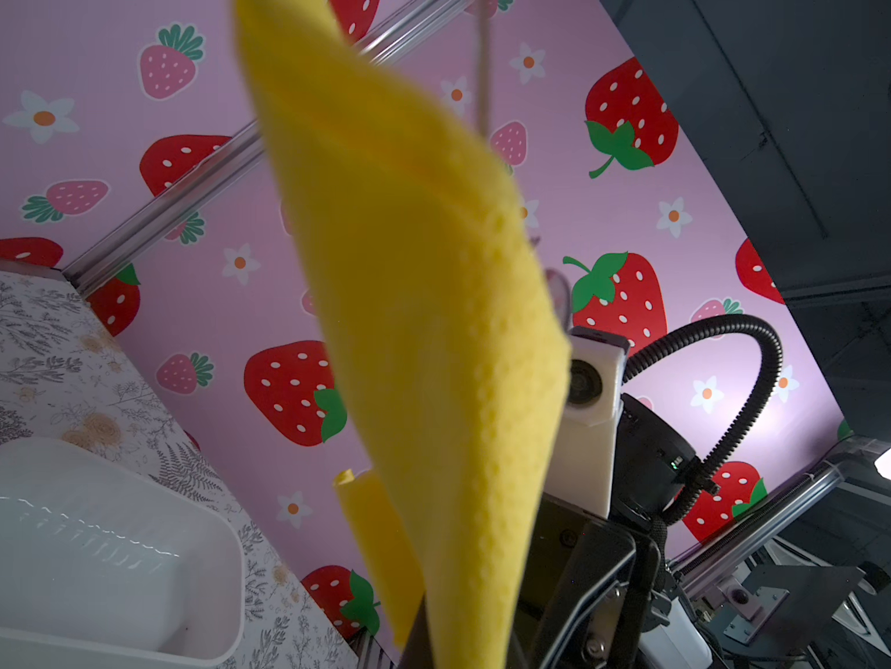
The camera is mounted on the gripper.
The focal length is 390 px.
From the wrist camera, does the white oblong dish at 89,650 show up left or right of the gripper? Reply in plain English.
To center on the white oblong dish at 89,650, the arm must translate left.
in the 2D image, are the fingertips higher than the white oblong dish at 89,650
Yes.
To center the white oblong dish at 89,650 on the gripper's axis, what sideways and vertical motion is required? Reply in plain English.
The sideways and vertical offset from the gripper's axis to the white oblong dish at 89,650 is 26.8 cm left and 21.0 cm down.
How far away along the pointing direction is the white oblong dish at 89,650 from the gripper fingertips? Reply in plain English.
Along where the gripper points, the separation between its tips and the white oblong dish at 89,650 is 10.8 cm.
